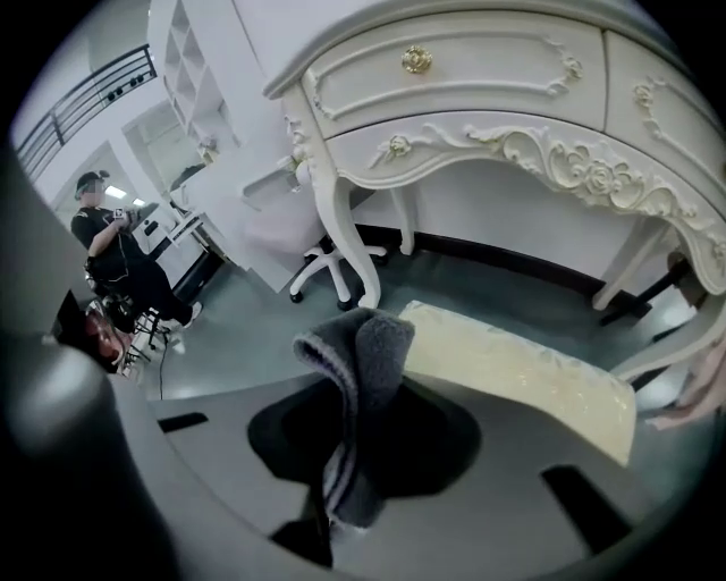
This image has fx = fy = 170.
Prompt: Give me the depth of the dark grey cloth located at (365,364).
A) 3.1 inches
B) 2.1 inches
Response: A

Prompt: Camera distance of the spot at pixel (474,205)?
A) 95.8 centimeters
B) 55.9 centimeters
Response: B

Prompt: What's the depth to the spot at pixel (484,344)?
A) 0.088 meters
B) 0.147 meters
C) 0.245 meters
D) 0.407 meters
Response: B

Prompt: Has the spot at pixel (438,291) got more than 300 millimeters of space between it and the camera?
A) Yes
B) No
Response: A

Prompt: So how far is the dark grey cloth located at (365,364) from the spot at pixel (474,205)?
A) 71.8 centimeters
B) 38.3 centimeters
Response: A

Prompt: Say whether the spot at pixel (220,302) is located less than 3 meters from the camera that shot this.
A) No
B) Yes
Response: B

